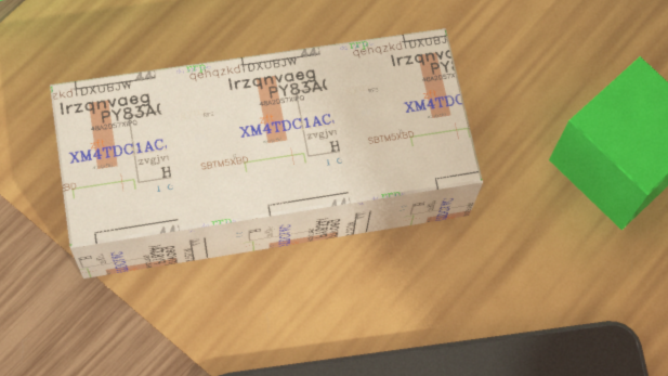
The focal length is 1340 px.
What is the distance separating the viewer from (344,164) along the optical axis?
0.418 metres

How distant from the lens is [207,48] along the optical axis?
0.466 metres

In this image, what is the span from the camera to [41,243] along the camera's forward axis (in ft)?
1.443

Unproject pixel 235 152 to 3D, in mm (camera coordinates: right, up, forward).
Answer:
(-31, 11, 418)

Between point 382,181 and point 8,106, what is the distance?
0.437 ft

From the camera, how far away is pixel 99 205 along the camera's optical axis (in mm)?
410

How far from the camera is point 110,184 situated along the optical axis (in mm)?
412

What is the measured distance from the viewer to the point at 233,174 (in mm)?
415

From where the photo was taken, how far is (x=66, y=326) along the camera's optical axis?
430 millimetres

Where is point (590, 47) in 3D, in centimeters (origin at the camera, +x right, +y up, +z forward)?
(9.1, 5.0, 47.3)

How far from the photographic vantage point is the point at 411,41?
1.426 feet

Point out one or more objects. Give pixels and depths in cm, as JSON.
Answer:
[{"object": "block", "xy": [631, 142], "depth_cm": 42.3}, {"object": "box", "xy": [263, 152], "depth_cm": 41.8}]
